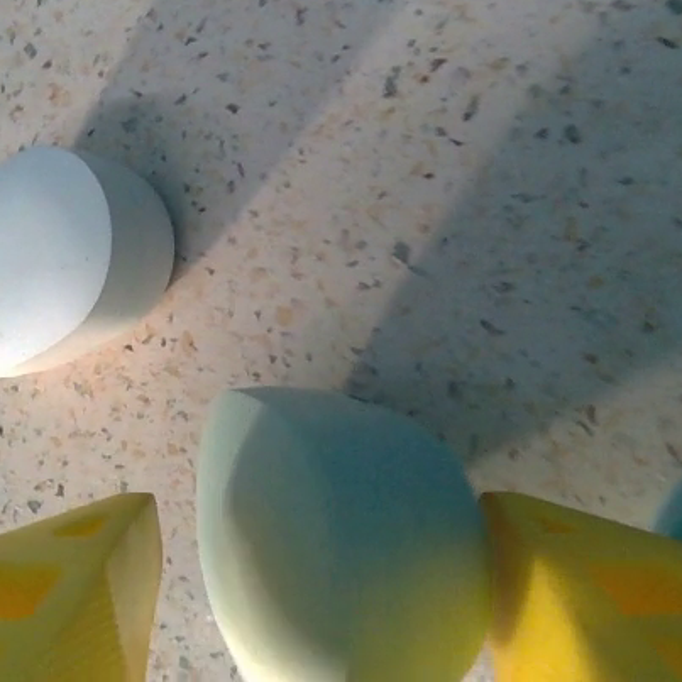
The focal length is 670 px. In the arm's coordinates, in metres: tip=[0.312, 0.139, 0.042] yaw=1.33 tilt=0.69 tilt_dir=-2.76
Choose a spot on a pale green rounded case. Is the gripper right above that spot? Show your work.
Pale green rounded case: at (339, 539)
Where the gripper would land: (316, 528)
Gap right in the image ~ 0.008 m
Gap up in the image ~ 0.003 m
Image right, in the arm's axes = (cos(yaw), sin(yaw)) = (cos(1.33), sin(1.33)) = (0.238, 0.971)
Image up, in the arm's axes = (-sin(yaw), cos(yaw)) = (-0.971, 0.238)
Move = gap right * image right + gap up * image up = 0.008 * (0.238, 0.971) + 0.003 * (-0.971, 0.238) = (-0.001, 0.008) m
New position = tip + move = (0.312, 0.139) + (-0.001, 0.008) = (0.311, 0.147) m
Distance to move = sqrt((-0.001)**2 + 0.008**2) = 0.008 m
Lined up (within 0.02 m)? 0.008 < 0.02, so yes
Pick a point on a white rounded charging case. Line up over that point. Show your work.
White rounded charging case: at (43, 259)
Where the gripper would land: (316, 528)
Gap right in the image ~ -0.060 m
Gap up in the image ~ 0.042 m
Image right, in the arm's axes = (cos(yaw), sin(yaw)) = (cos(1.33), sin(1.33)) = (0.238, 0.971)
Image up, in the arm's axes = (-sin(yaw), cos(yaw)) = (-0.971, 0.238)
Move = gap right * image right + gap up * image up = -0.060 * (0.238, 0.971) + 0.042 * (-0.971, 0.238) = (-0.055, -0.048) m
New position = tip + move = (0.312, 0.139) + (-0.055, -0.048) = (0.257, 0.091) m
Distance to move = sqrt((-0.055)**2 + (-0.048)**2) = 0.073 m
Lined up before the move (within 0.02 m)? 0.073 >= 0.02, so no
